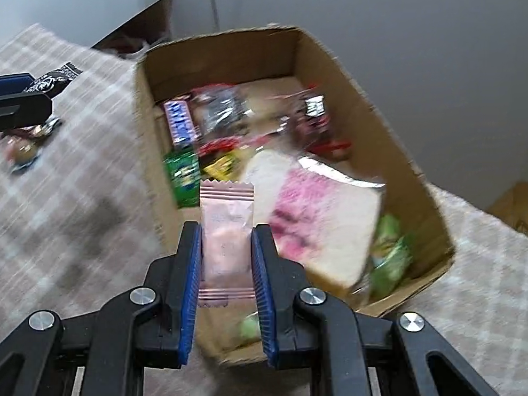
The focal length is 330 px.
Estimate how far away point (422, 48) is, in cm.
50.9
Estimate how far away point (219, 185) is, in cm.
13.3
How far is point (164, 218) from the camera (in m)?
0.189
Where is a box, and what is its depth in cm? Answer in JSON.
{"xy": [180, 66], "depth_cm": 30.7}
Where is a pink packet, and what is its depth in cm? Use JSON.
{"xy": [225, 201], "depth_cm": 12.9}
